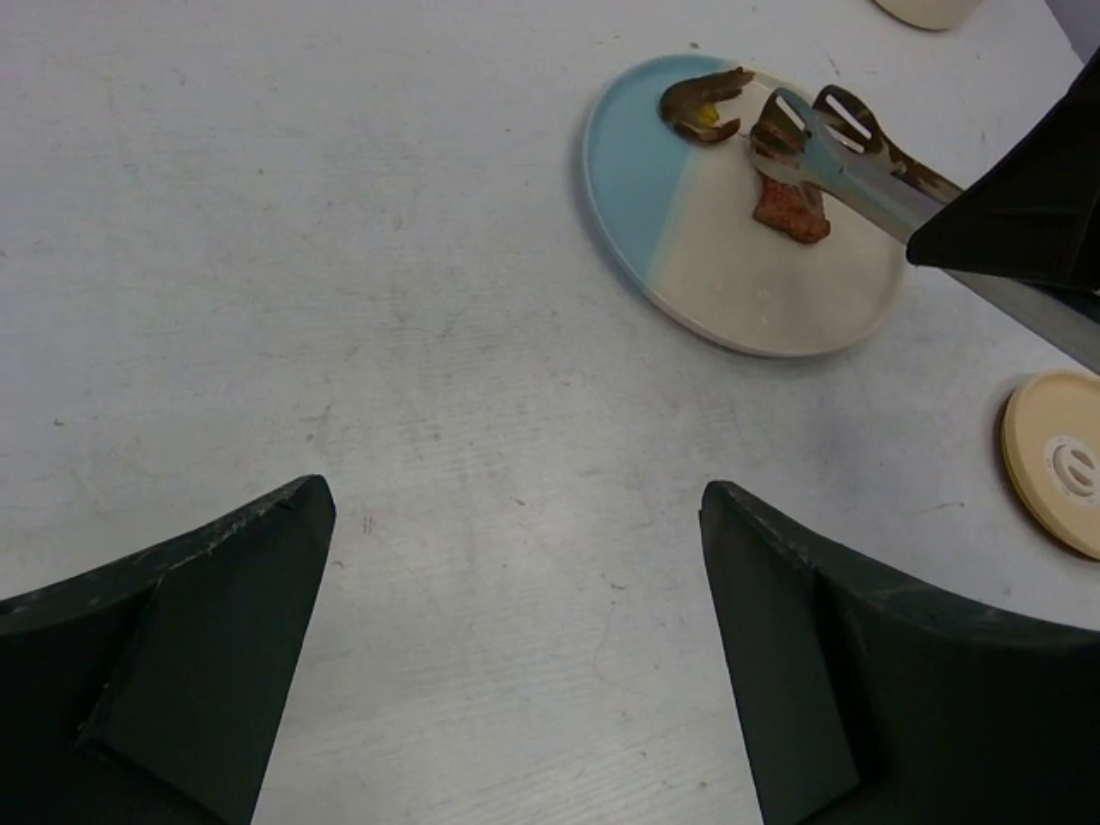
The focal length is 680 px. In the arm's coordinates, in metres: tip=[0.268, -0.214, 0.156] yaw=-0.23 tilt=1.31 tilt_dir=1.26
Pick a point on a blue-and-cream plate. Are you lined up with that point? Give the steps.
Blue-and-cream plate: at (674, 201)
Where the gripper would land, going straight down: (423, 595)
Gap right in the image ~ 0.122 m
Gap up in the image ~ 0.220 m
Image right, in the arm's axes = (cos(yaw), sin(yaw)) = (cos(-0.23), sin(-0.23)) = (0.974, -0.228)
Image up, in the arm's axes = (-sin(yaw), cos(yaw)) = (0.228, 0.974)
Move = gap right * image right + gap up * image up = 0.122 * (0.974, -0.228) + 0.220 * (0.228, 0.974) = (0.169, 0.186) m
New position = tip + move = (0.268, -0.214) + (0.169, 0.186) = (0.437, -0.028) m
Length of the move = sqrt(0.169**2 + 0.186**2) = 0.251 m
Lined up (within 0.02 m)? 0.251 >= 0.02, so no
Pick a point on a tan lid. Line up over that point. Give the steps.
Tan lid: at (1052, 416)
Where the gripper would land, going straight down: (423, 595)
Gap right in the image ~ 0.359 m
Gap up in the image ~ 0.116 m
Image right, in the arm's axes = (cos(yaw), sin(yaw)) = (cos(-0.23), sin(-0.23)) = (0.974, -0.228)
Image up, in the arm's axes = (-sin(yaw), cos(yaw)) = (0.228, 0.974)
Move = gap right * image right + gap up * image up = 0.359 * (0.974, -0.228) + 0.116 * (0.228, 0.974) = (0.376, 0.031) m
New position = tip + move = (0.268, -0.214) + (0.376, 0.031) = (0.644, -0.183) m
Length of the move = sqrt(0.376**2 + 0.031**2) = 0.377 m
Lined up already (within 0.02 m)? 0.377 >= 0.02, so no
